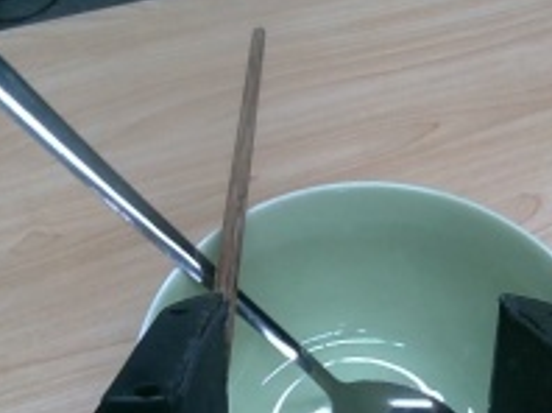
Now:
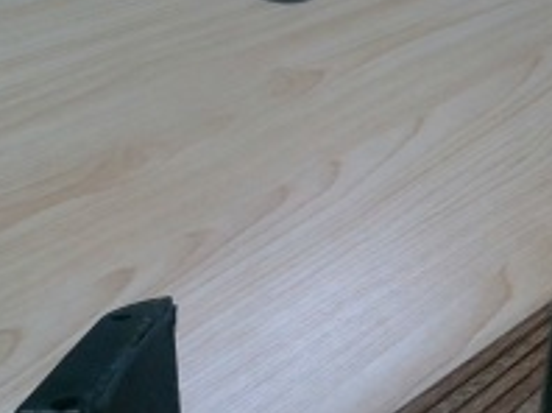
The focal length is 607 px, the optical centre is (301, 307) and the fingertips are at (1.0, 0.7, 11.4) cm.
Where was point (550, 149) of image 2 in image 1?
out of view
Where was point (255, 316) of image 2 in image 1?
out of view
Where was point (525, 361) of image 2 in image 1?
out of view
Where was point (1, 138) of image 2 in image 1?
[497, 52]
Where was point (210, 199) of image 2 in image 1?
out of view
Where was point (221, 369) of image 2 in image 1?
out of view
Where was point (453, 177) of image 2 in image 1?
out of view
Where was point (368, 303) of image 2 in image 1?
out of view
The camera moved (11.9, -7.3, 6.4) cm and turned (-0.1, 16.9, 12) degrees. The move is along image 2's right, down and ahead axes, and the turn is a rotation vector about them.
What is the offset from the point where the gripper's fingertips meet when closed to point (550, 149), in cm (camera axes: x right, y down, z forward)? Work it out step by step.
Match in image 1: out of view, so can't triangulate
Depth by eye ≈ 32.7 cm
Right of the camera = (x - centre x) × depth / focal length = (550 - 301) × 32.7 / 607 = 13.4 cm
Down from the camera = (y - centre y) × depth / focal length = (149 - 307) × 32.7 / 607 = -8.5 cm
Offset = (right, down, depth) - fingertips = (13.4, -8.5, 32.7) - (1.0, 0.7, 11.4) = (12.4, -9.2, 21.3) cm
If I closed now, would that point be between the fingertips? no
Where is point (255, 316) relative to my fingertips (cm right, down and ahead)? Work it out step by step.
Match in image 1: out of view, so can't triangulate
Depth by eye ≈ 24.4 cm
Right of the camera = (x - centre x) × depth / focal length = (255 - 301) × 24.4 / 607 = -1.8 cm
Down from the camera = (y - centre y) × depth / focal length = (316 - 307) × 24.4 / 607 = 0.4 cm
Offset = (right, down, depth) - fingertips = (-1.8, 0.4, 24.4) - (1.0, 0.7, 11.4) = (-2.8, -0.3, 13.0) cm
If I closed now, would that point be between the fingertips? no
